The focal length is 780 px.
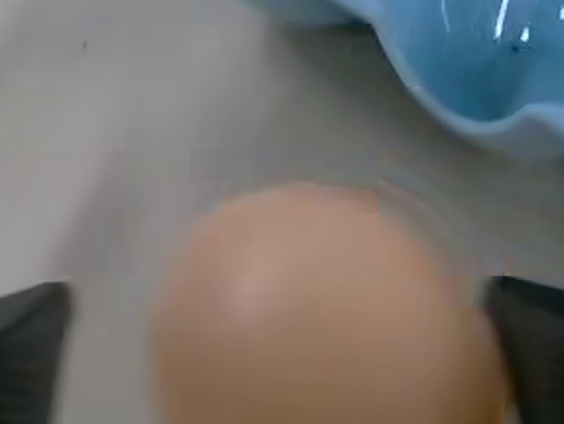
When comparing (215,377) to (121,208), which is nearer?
(215,377)

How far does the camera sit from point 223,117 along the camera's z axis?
0.509 feet

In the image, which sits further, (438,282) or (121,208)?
(121,208)

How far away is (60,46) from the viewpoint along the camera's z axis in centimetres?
16.8

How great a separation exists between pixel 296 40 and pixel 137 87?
3.5cm

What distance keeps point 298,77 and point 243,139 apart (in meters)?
0.018

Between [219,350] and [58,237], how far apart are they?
64 millimetres

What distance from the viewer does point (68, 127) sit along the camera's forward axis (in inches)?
6.15

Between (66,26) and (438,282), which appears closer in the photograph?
(438,282)

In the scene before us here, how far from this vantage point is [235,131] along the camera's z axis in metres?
0.153

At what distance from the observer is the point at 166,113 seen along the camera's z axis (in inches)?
6.16

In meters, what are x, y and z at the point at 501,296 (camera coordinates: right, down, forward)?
(0.025, 0.010, 0.091)

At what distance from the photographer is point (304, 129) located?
0.499 feet

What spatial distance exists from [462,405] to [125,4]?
0.123 m

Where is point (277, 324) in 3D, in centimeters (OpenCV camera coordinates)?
(-0.1, 1.3, 8.7)

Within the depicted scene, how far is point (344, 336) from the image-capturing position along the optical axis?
0.281 ft

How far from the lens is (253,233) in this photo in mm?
95

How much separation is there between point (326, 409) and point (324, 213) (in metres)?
0.025

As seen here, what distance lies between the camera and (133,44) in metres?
0.167

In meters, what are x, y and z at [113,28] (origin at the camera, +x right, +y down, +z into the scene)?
(-0.037, -0.040, 0.170)

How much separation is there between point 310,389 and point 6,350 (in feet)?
0.106
